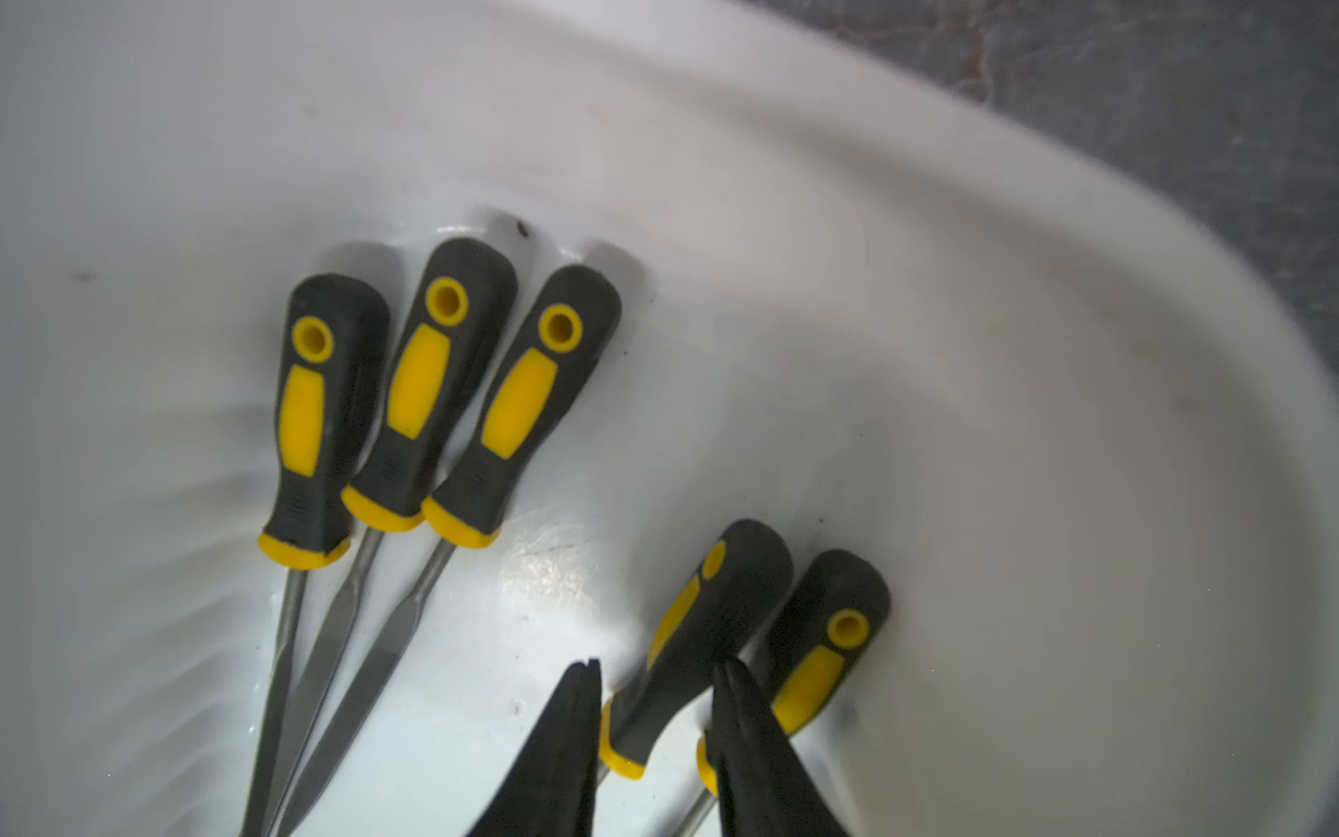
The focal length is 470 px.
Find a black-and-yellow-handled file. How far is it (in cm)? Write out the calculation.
Pixel: (569, 323)
Edge pixels: (450, 543), (597, 272)
Span in the image = sqrt((597 - 450)^2 + (543 - 272)^2) = 308 px
Real span ≈ 6.3 cm
Depth = focal length * real span / span in the image = 470 * 6.3 / 308 = 9.6 cm
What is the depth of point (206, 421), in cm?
9.1
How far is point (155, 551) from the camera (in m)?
0.09
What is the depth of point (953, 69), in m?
0.09
